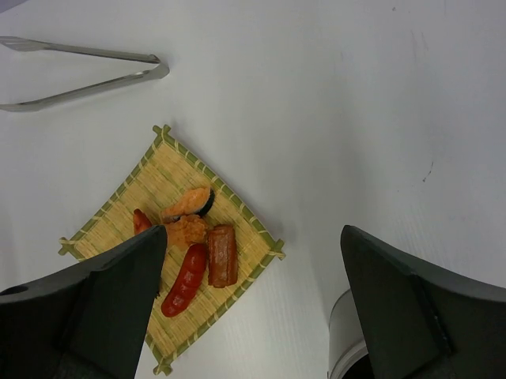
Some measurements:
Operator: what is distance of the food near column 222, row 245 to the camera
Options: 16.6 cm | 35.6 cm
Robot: 35.6 cm
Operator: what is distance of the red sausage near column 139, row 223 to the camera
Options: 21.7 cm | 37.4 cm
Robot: 37.4 cm
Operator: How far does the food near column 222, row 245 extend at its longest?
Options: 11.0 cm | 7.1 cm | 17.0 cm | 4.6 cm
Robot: 7.1 cm
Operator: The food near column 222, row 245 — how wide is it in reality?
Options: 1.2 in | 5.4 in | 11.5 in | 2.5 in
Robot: 1.2 in
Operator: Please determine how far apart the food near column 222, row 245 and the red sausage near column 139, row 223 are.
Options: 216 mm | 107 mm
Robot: 107 mm
